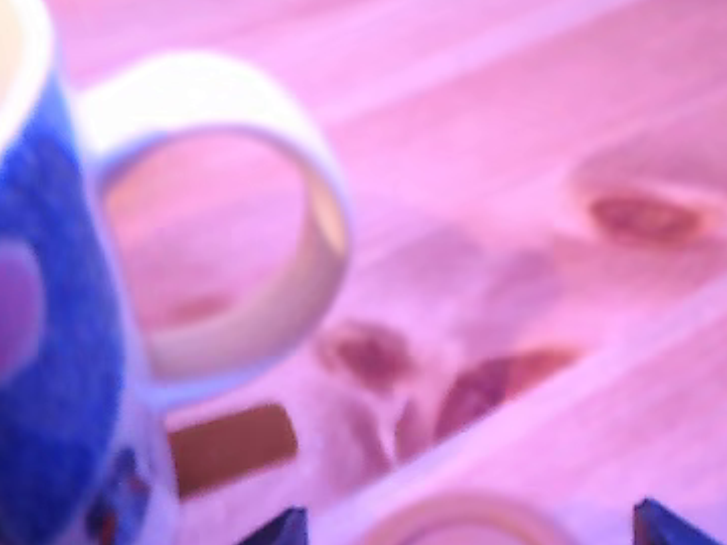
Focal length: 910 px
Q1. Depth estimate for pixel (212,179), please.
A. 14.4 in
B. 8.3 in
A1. B. 8.3 in

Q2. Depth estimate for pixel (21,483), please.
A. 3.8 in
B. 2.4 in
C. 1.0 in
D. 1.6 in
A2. A. 3.8 in

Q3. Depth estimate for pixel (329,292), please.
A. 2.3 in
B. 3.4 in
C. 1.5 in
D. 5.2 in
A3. D. 5.2 in

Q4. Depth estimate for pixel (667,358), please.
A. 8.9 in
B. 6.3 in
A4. B. 6.3 in

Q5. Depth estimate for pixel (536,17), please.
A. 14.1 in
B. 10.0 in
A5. B. 10.0 in

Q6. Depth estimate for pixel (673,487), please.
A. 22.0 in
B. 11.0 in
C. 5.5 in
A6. C. 5.5 in

